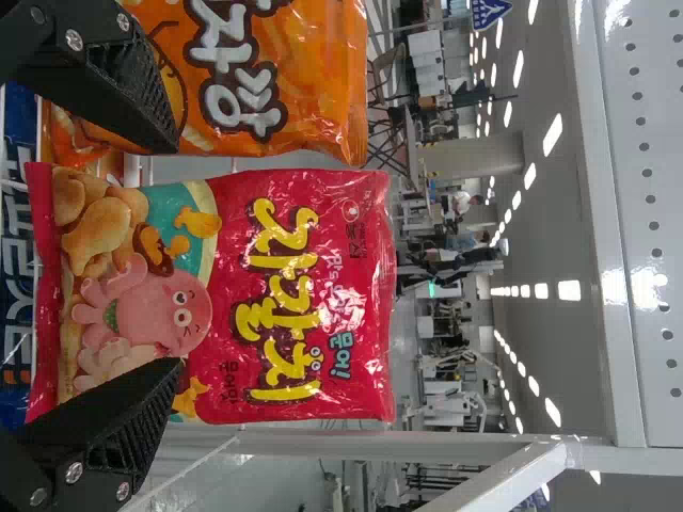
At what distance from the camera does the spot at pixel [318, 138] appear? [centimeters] 27.9 cm
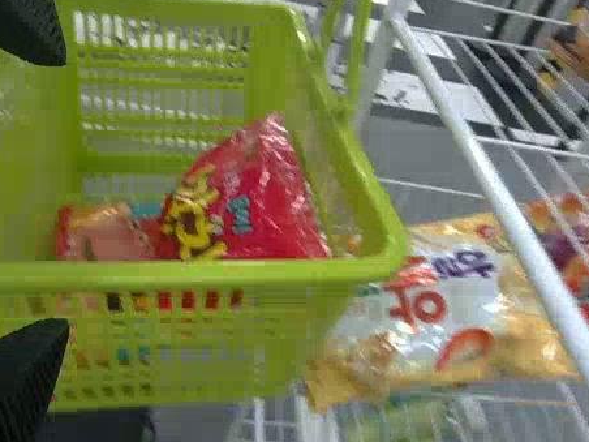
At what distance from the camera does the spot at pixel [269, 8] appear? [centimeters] 48.5 cm
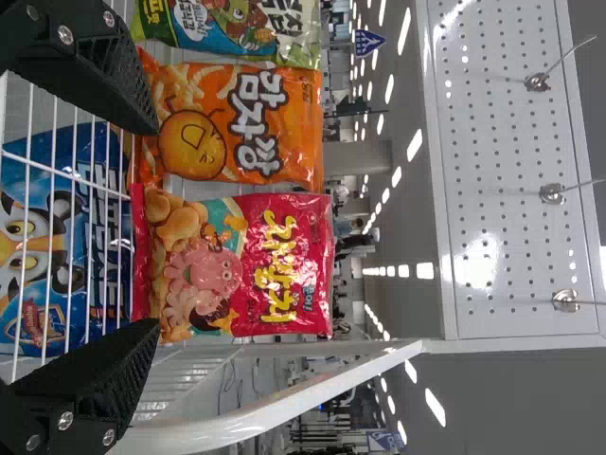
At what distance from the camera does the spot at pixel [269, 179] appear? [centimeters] 45.1 cm
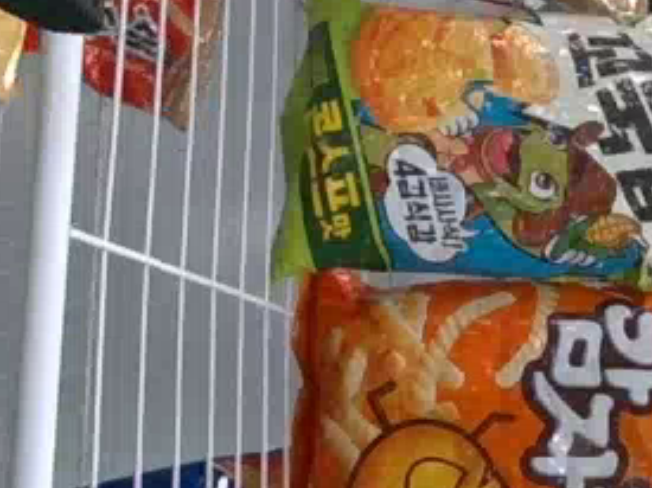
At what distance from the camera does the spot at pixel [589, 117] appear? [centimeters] 41.4 cm
